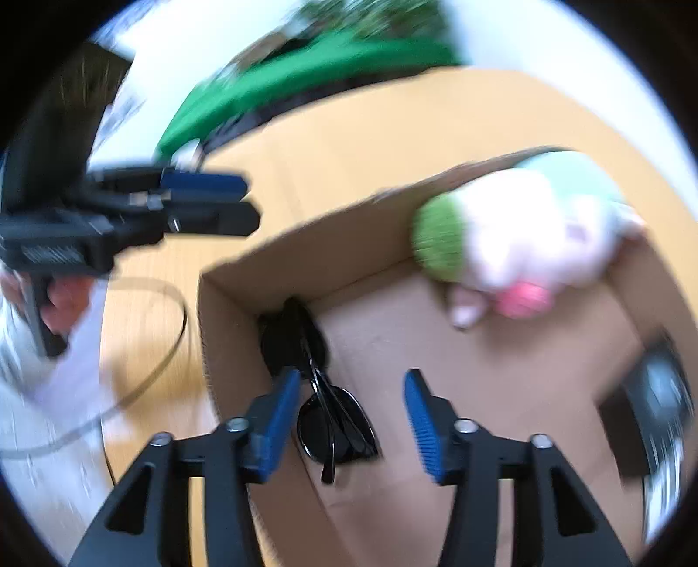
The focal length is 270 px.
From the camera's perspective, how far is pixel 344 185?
13.32 inches

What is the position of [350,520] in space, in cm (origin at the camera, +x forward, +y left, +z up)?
(17.2, -0.1, -19.1)

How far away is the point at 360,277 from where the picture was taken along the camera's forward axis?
263 mm

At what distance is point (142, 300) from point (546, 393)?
0.548 m

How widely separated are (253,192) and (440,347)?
1.142ft

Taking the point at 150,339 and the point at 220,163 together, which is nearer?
the point at 150,339

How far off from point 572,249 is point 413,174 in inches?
9.15

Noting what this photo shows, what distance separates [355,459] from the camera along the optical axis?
0.197 meters

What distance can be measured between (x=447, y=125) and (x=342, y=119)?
197 millimetres

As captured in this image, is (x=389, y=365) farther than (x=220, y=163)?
No

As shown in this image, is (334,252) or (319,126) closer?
(334,252)

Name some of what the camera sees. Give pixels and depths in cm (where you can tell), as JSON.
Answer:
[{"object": "plush", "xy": [519, 244], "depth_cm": 16.1}, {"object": "sunglasses", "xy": [336, 432], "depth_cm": 20.1}, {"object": "cable", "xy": [161, 366]}]

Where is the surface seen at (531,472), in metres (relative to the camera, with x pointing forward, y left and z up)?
(0.051, -0.052, -0.049)

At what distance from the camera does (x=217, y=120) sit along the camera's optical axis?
0.690 metres

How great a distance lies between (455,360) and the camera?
21.5 centimetres

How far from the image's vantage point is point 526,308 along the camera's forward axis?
177mm

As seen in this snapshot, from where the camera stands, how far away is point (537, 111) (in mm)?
370

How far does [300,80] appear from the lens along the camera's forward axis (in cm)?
66.3
